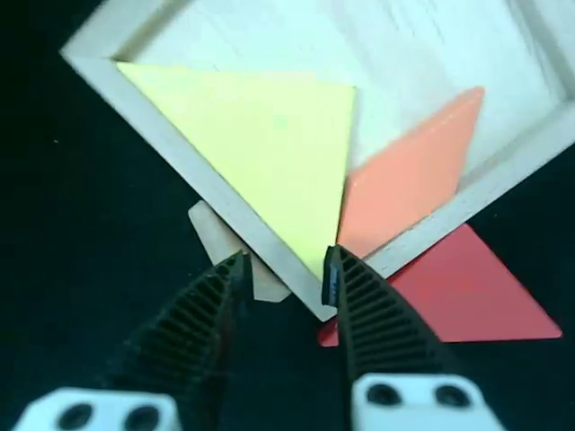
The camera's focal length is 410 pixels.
[request] How much distance separates the camera from the orange parallelogram located at (410, 176)? Answer in cm.
[reply] 13.7 cm
[request] Report the depth value at the large yellow triangle located at (269, 144). Answer in cm.
[reply] 13.1 cm
[request] Give an estimate of the distance between the orange parallelogram located at (410, 176) and point (37, 366). Answer in cm.
[reply] 15.7 cm
[request] which of the square wooden tray located at (167, 134) and the red triangle located at (459, 296) does the camera see from farther away
[reply] The red triangle
[request] Can you tell how far point (492, 170) is from the camera? Answer in cm.
[reply] 14.0 cm
[request] How far is point (207, 321) from where the picture was taken? Answer in cm.
[reply] 10.0 cm
